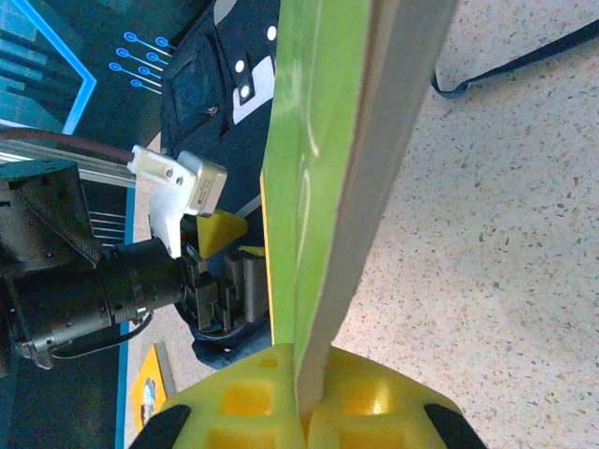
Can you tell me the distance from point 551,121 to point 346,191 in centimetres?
23.2

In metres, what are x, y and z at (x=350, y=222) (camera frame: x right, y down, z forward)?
(0.007, -0.001, 0.050)

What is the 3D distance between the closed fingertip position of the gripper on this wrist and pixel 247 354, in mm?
263

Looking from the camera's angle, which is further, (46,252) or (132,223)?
(132,223)

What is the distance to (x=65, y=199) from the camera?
22.3 cm

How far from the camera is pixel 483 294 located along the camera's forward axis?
0.234 meters

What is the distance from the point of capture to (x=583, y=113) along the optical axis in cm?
20.6

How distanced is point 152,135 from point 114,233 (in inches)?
10.13

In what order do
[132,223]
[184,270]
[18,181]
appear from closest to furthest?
[18,181] → [184,270] → [132,223]

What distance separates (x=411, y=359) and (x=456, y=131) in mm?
169

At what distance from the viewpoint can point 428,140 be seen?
280 millimetres

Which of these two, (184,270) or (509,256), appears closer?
(509,256)

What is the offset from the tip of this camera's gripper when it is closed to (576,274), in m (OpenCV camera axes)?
(0.150, -0.009, 0.106)

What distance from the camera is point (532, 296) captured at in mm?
213

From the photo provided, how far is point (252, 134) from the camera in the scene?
1.215 feet

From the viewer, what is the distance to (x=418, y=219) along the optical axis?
27.7 centimetres

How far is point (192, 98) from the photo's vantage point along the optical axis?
48.5 cm

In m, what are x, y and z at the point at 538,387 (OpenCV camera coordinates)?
(0.134, 0.090, 0.204)

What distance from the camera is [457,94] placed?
0.868ft

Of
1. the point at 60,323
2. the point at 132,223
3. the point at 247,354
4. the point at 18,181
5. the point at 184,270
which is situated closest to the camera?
the point at 18,181

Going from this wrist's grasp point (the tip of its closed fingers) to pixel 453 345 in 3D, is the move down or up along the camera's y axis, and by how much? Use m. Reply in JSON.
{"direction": "down", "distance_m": 0.044}

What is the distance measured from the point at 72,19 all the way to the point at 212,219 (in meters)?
0.392

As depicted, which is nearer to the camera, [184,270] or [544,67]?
[544,67]

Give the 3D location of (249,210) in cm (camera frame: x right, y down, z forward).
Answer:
(-5.1, -1.7, 36.7)

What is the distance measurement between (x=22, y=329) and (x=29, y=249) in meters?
0.056

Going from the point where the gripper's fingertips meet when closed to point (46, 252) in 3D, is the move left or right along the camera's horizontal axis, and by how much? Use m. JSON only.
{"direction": "left", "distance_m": 0.157}

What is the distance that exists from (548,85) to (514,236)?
0.094m
